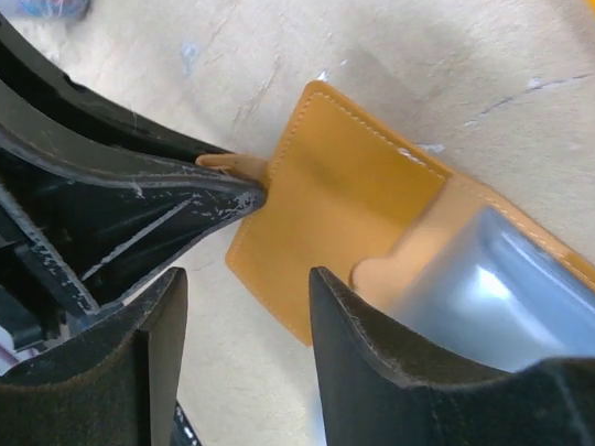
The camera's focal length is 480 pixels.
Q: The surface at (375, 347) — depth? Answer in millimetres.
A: Around 85 mm
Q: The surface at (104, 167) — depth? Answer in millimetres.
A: Around 134 mm
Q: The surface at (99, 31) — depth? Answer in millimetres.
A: Around 289 mm
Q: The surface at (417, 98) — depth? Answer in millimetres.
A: Around 173 mm
